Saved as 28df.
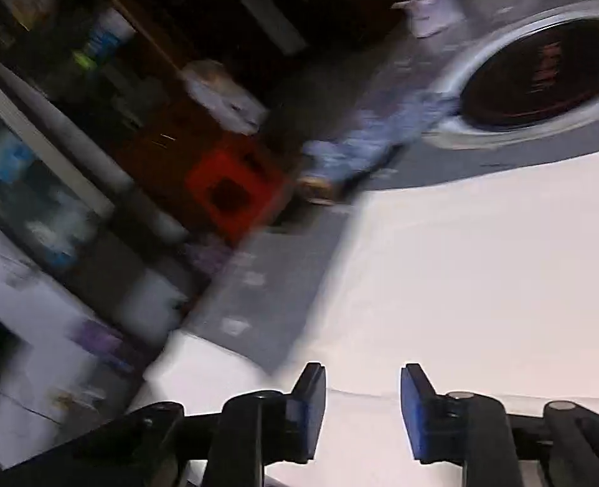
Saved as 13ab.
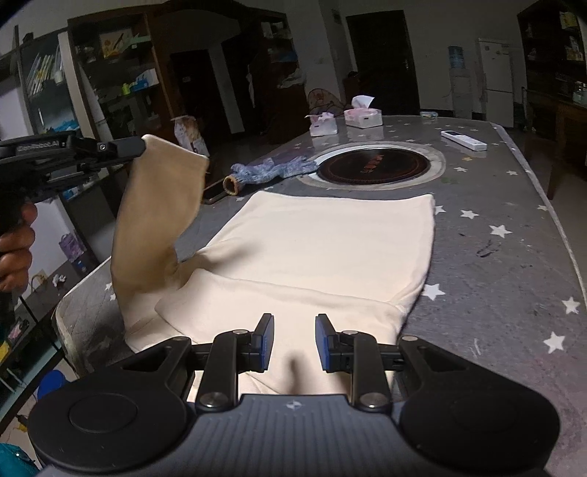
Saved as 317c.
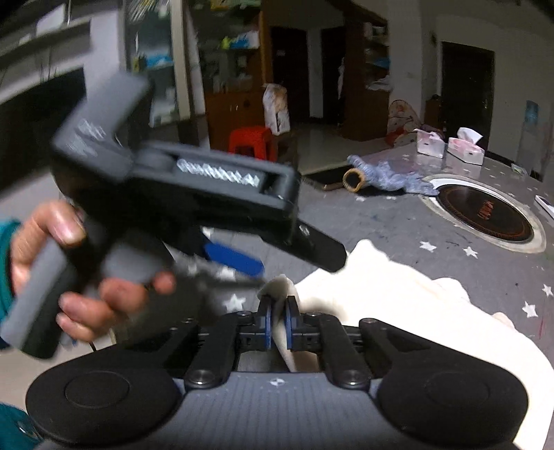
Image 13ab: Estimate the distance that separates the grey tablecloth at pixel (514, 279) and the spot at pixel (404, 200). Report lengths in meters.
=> 0.18
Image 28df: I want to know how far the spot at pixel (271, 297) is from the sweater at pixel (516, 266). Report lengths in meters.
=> 0.25
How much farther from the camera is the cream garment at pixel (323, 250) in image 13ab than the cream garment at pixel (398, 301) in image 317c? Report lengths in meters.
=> 0.09
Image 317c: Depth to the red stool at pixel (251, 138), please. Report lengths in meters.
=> 1.89
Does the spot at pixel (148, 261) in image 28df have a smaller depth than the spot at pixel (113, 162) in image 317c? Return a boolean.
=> False
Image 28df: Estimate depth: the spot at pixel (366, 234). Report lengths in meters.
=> 0.40
